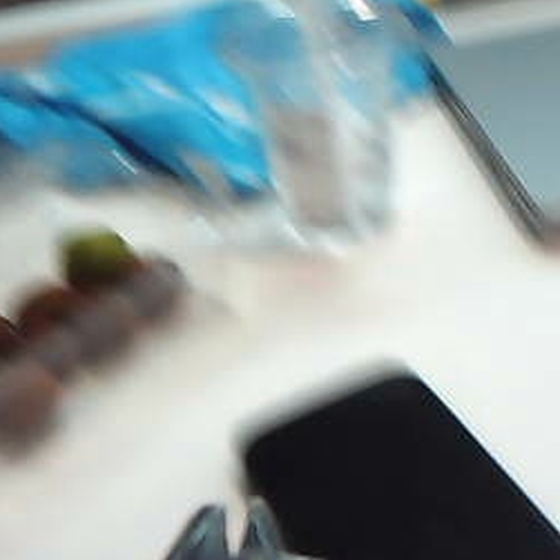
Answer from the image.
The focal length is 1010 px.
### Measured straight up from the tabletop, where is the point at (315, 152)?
The point at (315, 152) is 57 millimeters above the tabletop.

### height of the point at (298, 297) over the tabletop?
Measured up from the tabletop, the point at (298, 297) is at 0 millimeters.

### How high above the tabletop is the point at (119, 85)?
The point at (119, 85) is 39 millimeters above the tabletop.

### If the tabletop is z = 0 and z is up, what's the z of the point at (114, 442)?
Relative to the tabletop, the height of the point at (114, 442) is 0 millimeters.

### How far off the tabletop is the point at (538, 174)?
The point at (538, 174) is 20 millimeters above the tabletop.

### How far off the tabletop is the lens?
The lens's height over the tabletop is 296 millimeters.

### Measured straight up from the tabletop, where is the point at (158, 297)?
The point at (158, 297) is 23 millimeters above the tabletop.

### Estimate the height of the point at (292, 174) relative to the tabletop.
The point at (292, 174) is 43 millimeters above the tabletop.

